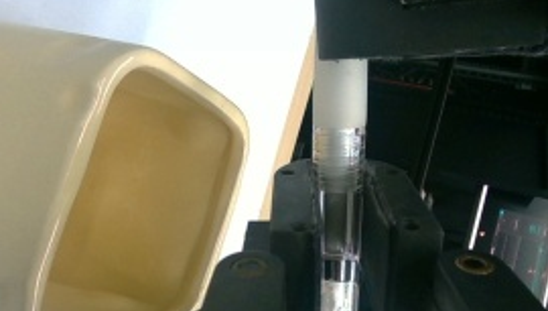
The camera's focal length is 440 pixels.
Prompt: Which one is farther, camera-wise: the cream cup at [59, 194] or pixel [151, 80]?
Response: pixel [151, 80]

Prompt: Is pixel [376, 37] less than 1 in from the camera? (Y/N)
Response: N

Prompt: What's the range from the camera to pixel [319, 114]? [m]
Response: 0.096 m

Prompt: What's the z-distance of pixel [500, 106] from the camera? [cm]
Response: 197.7 cm

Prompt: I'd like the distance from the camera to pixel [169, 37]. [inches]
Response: 11.2 in

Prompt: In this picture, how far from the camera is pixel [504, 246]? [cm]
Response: 175.0 cm

